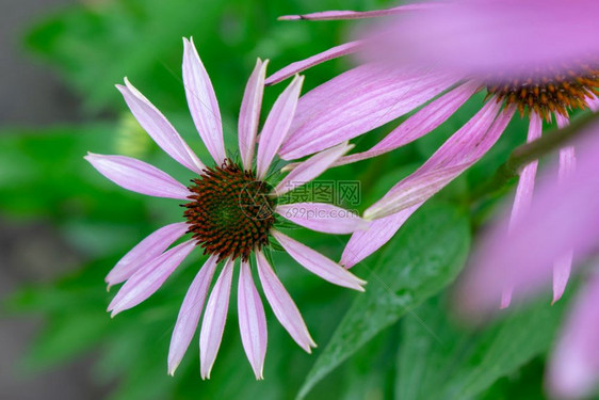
Question: Does the pink coneflower seen at (226, 219) stretch wider than 20 centimetres?
Answer: No.

Question: How much is the width of the dark brown flower disc seen at (230, 211), in centimeters?
Answer: 2.5 centimetres.

Question: Which lies at the greater depth: the pink petal seen at (523, 194) or the pink coneflower seen at (226, 219)?
Answer: The pink coneflower.

Question: Please estimate the real-world length of the pink petal seen at (523, 194), taking its longest visible dimension. Report lengths in centimeters.
Answer: 4.6 centimetres.

Question: What's the depth of the dark brown flower disc seen at (230, 211) in this frame, in centimeters?
Answer: 23.8 centimetres.

